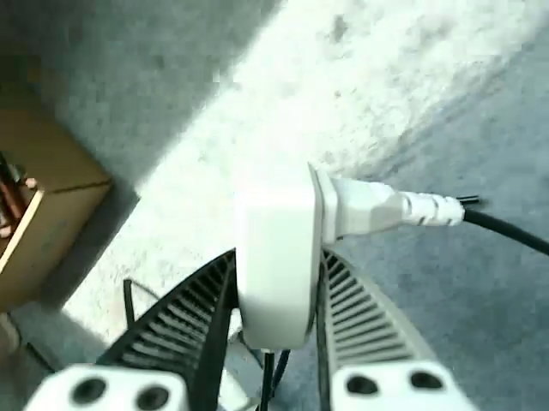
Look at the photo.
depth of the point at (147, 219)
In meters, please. 0.249
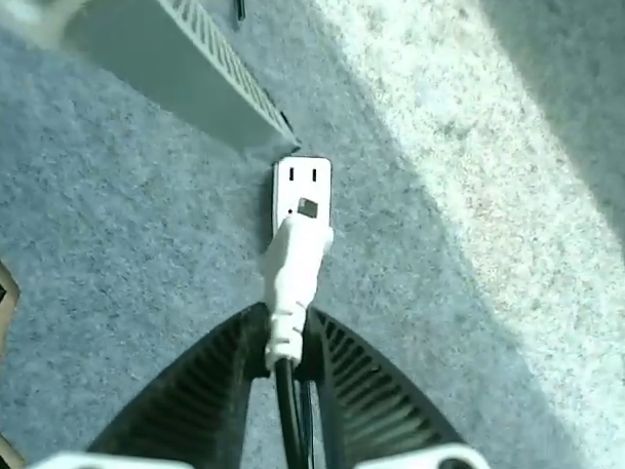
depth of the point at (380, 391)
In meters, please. 0.094
